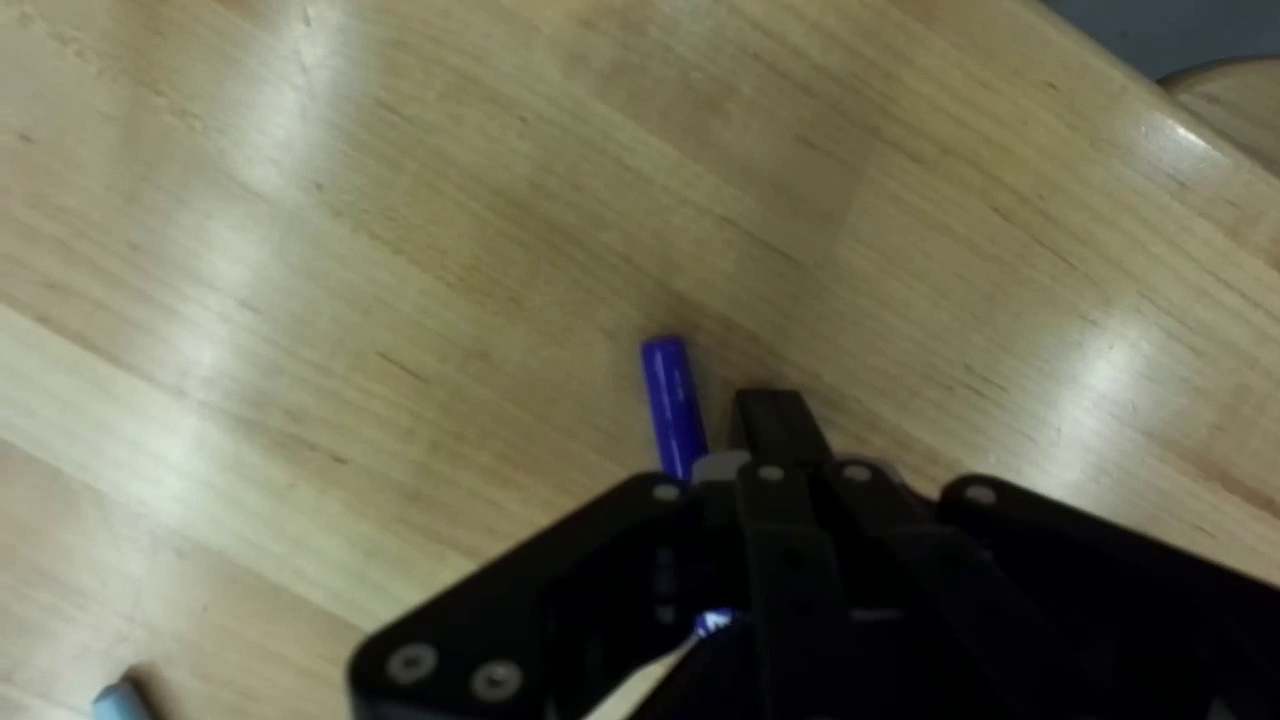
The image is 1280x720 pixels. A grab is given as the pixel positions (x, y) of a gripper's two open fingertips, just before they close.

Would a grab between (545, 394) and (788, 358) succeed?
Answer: Yes

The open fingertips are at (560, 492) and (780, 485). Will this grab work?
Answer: No

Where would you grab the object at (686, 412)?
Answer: [[599, 408], [743, 379]]

